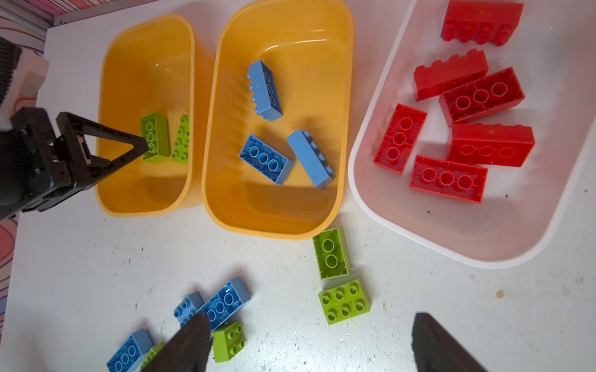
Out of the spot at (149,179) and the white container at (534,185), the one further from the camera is the spot at (149,179).
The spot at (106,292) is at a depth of 441 mm.
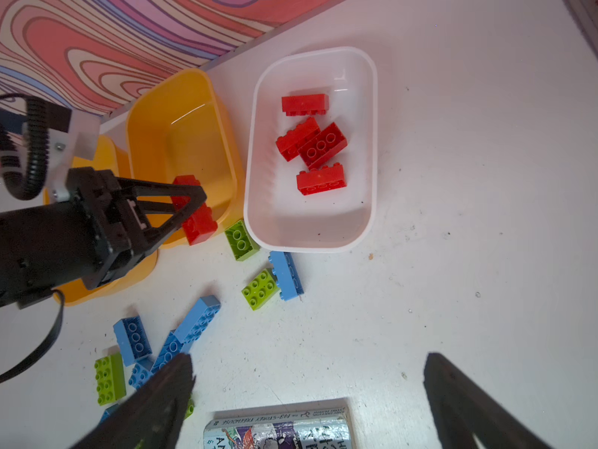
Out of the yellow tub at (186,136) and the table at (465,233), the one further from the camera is the yellow tub.
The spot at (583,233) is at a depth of 266 mm.
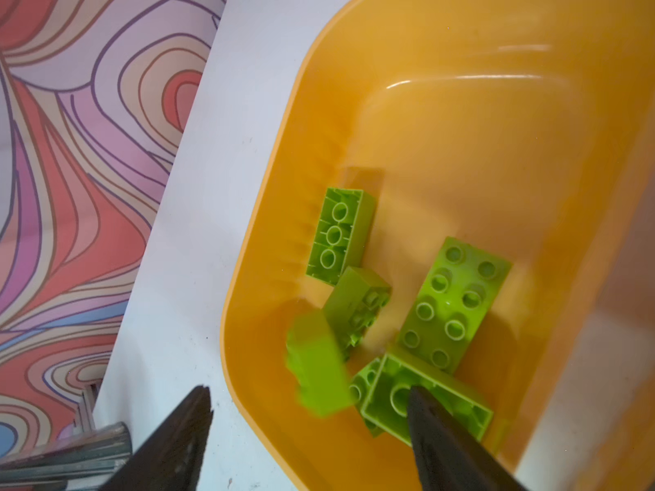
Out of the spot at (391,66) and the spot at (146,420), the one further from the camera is the spot at (146,420).
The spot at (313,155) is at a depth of 202 mm.
